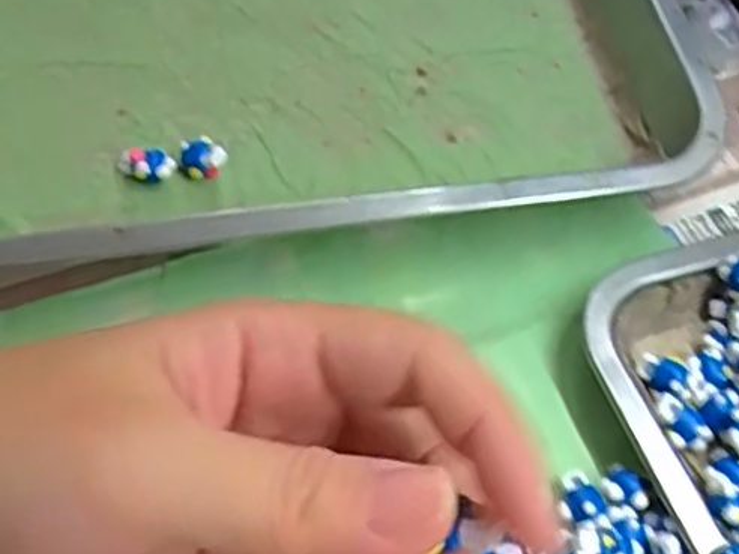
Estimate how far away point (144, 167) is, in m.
0.350
